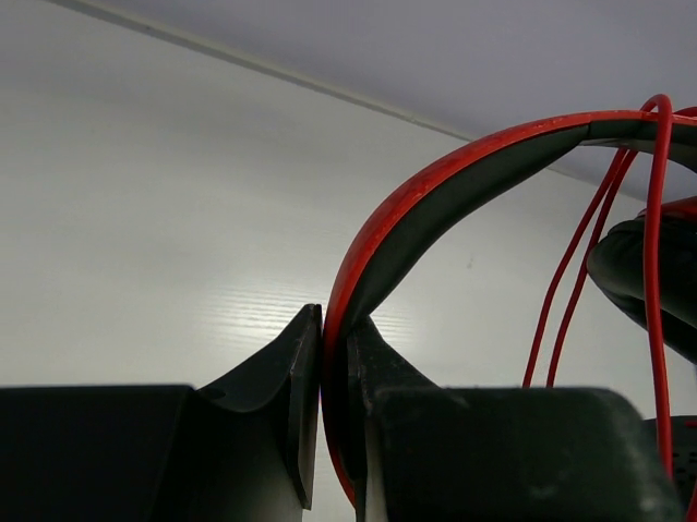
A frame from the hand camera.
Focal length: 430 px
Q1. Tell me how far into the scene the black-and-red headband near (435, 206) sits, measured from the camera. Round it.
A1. 12 cm

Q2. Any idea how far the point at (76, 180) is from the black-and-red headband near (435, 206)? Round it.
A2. 39 cm

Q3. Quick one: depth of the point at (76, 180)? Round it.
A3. 39 cm

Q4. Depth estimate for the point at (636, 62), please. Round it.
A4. 49 cm

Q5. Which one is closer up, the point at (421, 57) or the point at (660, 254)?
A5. The point at (660, 254)

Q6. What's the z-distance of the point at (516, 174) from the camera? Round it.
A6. 12 cm

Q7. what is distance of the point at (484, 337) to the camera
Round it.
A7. 53 cm

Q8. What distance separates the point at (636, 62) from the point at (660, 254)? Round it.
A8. 48 cm

